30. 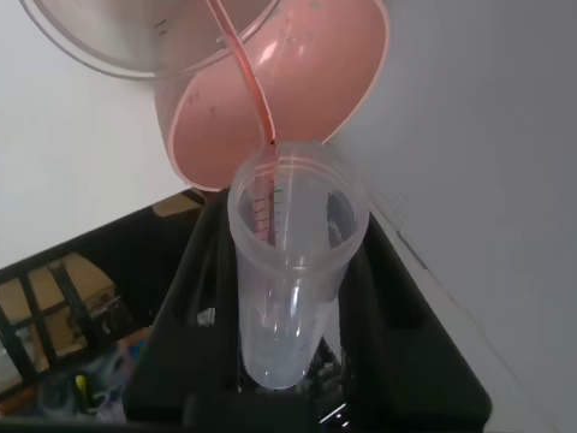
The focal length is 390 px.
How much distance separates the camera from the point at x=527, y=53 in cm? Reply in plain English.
In camera coordinates, the point at x=527, y=53 has a depth of 24.8 centimetres.
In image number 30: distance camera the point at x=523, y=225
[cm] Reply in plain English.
The point at x=523, y=225 sits 29.8 centimetres from the camera.
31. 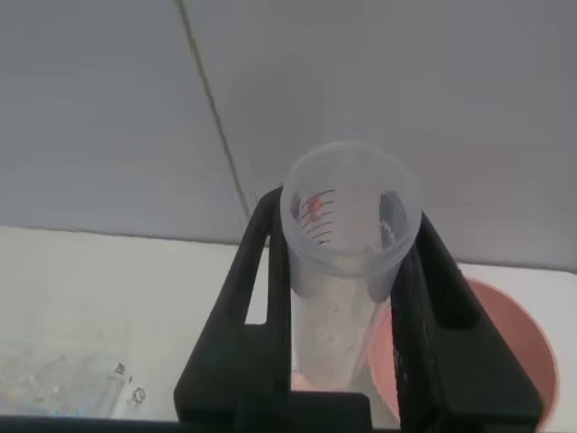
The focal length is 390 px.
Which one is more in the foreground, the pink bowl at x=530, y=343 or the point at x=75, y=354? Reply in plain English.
Between the pink bowl at x=530, y=343 and the point at x=75, y=354, the one closer to the camera is the pink bowl at x=530, y=343.
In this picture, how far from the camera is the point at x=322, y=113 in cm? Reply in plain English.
Along the camera's viewing axis, the point at x=322, y=113 is 32.2 centimetres out.
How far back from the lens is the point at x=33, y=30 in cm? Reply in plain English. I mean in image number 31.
Looking through the camera, the point at x=33, y=30 is about 31.1 centimetres away.
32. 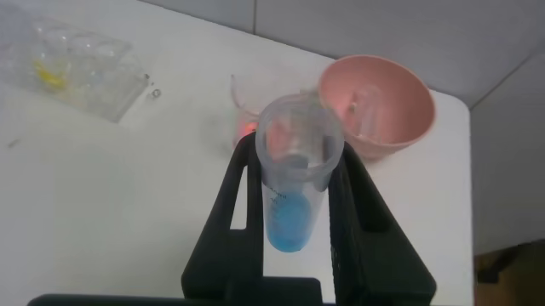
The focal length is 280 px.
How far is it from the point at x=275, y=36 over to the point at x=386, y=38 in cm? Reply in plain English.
The point at x=275, y=36 and the point at x=386, y=38 sit about 18.5 centimetres from each other.
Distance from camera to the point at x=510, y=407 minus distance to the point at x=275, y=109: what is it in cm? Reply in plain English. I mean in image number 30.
Measured from the camera, the point at x=510, y=407 sits behind the point at x=275, y=109 by 8.5 centimetres.
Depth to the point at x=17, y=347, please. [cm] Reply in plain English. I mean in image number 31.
In camera coordinates, the point at x=17, y=347 has a depth of 45.2 centimetres.
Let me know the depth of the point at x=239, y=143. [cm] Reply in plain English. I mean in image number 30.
The estimated depth of the point at x=239, y=143 from the camera is 29.7 centimetres.
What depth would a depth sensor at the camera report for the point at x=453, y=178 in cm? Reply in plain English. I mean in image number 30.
The point at x=453, y=178 has a depth from the camera of 33.4 centimetres.
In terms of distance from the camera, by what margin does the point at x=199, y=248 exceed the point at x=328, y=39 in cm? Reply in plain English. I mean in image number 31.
Compared with the point at x=328, y=39, the point at x=199, y=248 is farther from the lens by 23.7 centimetres.
